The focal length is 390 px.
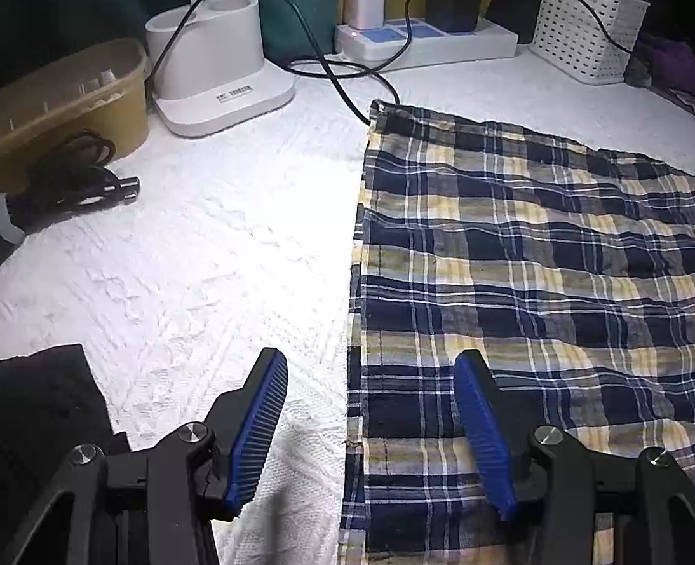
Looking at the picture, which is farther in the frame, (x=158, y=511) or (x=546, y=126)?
(x=546, y=126)

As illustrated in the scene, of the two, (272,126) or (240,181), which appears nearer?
(240,181)

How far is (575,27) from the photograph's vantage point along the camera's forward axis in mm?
292

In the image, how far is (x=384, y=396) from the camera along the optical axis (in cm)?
13.9

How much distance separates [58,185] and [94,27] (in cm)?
15.1

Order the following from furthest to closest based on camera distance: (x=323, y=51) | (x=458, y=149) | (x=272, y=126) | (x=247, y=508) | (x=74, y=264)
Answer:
(x=323, y=51) → (x=272, y=126) → (x=458, y=149) → (x=74, y=264) → (x=247, y=508)

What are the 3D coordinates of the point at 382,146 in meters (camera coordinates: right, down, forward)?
(0.019, -0.078, 0.212)

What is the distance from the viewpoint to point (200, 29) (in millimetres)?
224

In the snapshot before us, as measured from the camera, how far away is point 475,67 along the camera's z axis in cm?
32.2

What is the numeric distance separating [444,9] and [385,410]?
356 mm

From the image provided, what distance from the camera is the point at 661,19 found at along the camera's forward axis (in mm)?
325

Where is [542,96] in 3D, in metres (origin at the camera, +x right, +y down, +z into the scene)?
(0.179, -0.171, 0.298)

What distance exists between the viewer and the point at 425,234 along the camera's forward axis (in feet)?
0.608

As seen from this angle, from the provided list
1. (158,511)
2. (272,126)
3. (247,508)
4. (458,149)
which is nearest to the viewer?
(158,511)

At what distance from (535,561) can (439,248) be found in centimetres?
15.0

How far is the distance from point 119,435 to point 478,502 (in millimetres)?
140

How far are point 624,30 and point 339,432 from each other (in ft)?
1.495

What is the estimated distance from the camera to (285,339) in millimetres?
164

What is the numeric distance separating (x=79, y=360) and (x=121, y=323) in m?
0.028

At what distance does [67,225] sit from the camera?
0.194 metres

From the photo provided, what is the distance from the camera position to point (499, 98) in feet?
0.946

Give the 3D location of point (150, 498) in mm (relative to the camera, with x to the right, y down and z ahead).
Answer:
(-38, 42, 60)

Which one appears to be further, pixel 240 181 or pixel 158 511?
pixel 240 181
